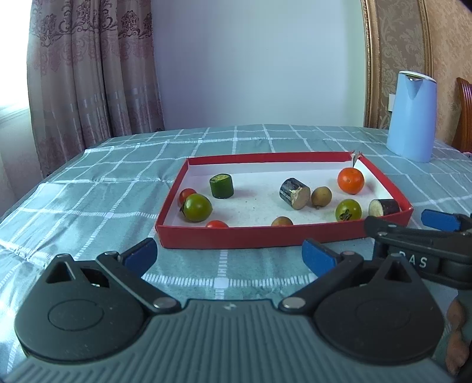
A rope from the camera is just long enough to reach the blue kettle. Would it reach the kiwi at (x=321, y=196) too? Yes.
When the blue kettle is spotted after the kiwi during a straight side-to-side glance across the photo, toward which side, left or right, is the glance moving? Right.
If my eyes are on the blue kettle and I'm where the camera is, should I glance left or right to spot the green cucumber stub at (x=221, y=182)? Left.
If the picture were flipped upside down, would the blue kettle be above the kiwi? No.
Looking at a transparency of this image from the side where it reads correctly, is the kiwi to the right or left? Right.
